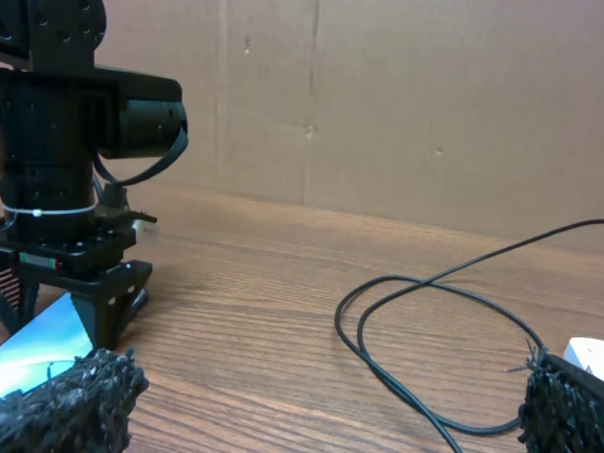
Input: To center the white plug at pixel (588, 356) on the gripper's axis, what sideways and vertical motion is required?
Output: 21.3 centimeters right; 17.2 centimeters down
